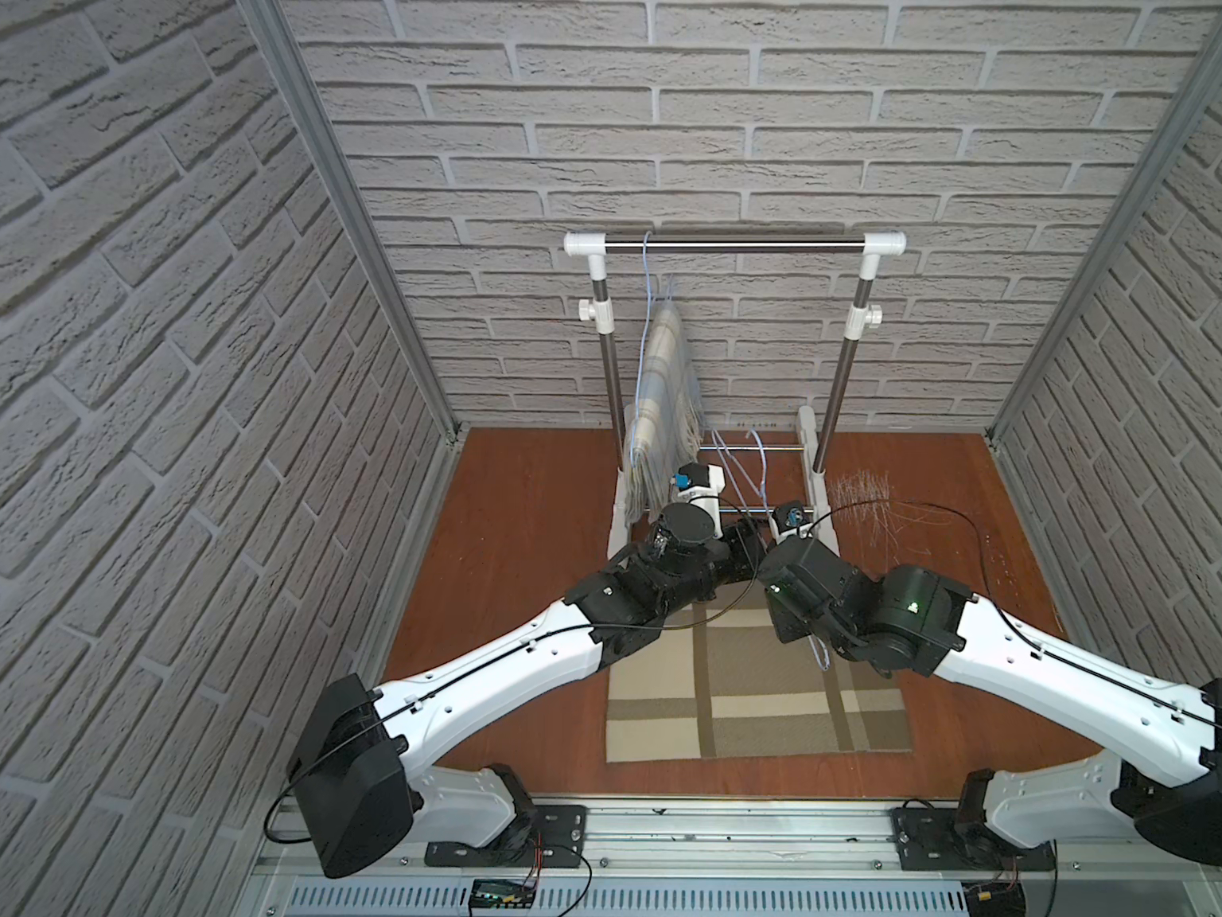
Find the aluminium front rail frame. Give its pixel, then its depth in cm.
(823, 877), 71.4 cm
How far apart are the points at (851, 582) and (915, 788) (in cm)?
46.9
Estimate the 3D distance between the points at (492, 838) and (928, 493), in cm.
91.9
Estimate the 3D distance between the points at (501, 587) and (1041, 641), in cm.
82.0
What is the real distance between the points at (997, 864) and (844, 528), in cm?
54.7
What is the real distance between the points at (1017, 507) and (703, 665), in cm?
73.2
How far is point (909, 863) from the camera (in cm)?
73.8
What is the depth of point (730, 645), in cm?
91.5
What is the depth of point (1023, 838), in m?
0.612
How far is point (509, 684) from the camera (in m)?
0.469
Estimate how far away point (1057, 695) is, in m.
0.428
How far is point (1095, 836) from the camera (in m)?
0.543
